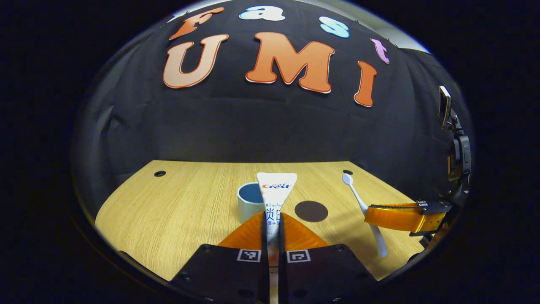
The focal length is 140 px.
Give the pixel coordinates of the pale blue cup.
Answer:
[249, 202]

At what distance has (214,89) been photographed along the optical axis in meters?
0.471

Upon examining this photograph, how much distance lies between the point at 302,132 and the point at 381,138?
64.6 centimetres

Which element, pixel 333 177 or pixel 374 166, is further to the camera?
pixel 374 166

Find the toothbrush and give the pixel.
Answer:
(363,207)

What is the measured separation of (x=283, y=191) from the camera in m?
0.150

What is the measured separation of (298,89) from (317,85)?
0.098 m

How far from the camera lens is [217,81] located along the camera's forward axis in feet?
1.494

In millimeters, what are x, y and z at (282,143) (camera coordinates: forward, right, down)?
(639, 61, -59)

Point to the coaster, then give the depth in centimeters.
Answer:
(311,211), 36.9 centimeters

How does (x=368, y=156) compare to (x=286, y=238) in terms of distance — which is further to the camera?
(x=368, y=156)

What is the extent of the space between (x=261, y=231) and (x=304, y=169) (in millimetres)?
568

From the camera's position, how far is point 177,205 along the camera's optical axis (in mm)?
318

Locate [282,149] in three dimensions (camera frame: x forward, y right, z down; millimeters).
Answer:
(654, 58, -27)

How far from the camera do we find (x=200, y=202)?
0.357 m

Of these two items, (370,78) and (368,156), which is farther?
(368,156)

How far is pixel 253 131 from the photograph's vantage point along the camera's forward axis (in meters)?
0.589

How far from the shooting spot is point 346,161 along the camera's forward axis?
2.507 ft

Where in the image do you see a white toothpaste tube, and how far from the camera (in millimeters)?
(276, 190), 151 millimeters

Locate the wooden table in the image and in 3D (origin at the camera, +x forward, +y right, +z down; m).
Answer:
[168,207], at (0.300, -0.313, 0.184)

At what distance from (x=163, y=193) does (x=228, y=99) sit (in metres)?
0.491

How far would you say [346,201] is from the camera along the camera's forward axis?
41.1cm
